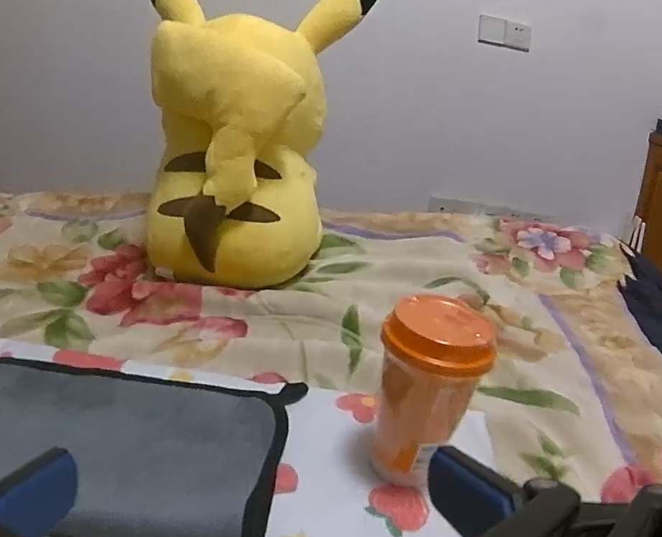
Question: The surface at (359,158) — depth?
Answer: 167.2 centimetres

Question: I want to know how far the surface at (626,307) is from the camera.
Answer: 77.7 centimetres

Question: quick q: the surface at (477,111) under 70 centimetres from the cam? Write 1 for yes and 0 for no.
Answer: 0

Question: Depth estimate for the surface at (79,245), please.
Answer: 78.2 centimetres

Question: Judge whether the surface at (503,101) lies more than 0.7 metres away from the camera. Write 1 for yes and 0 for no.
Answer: 1

